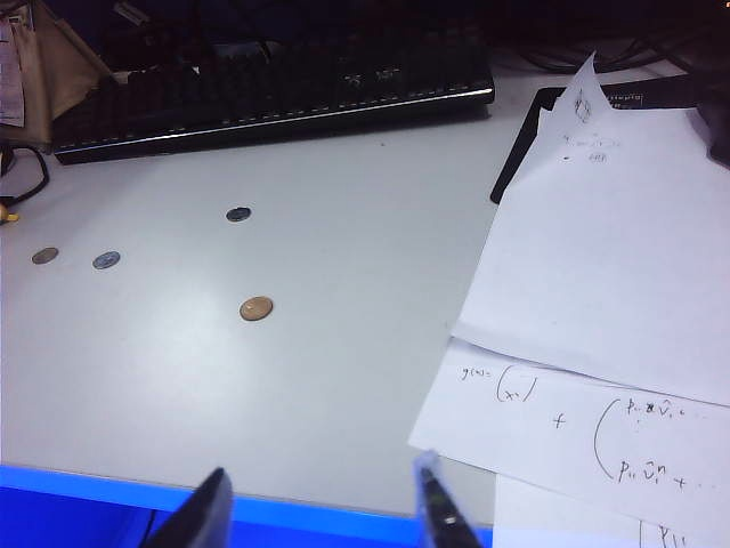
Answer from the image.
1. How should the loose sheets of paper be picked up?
Gently, by an edge, without creasing them
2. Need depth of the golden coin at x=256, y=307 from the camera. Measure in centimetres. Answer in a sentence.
The range from the camera to the golden coin at x=256, y=307 is 31.7 cm.
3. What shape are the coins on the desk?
Round and flat
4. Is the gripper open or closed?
The gripper is open, with a wide gap between its two fingers.
